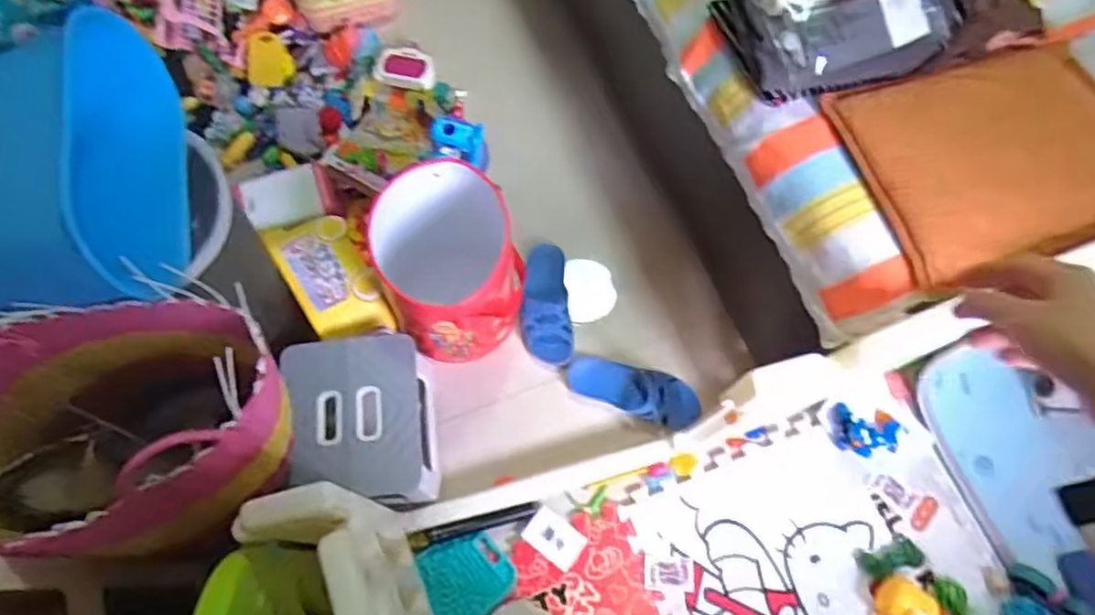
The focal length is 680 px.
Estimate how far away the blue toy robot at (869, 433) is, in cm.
130.4
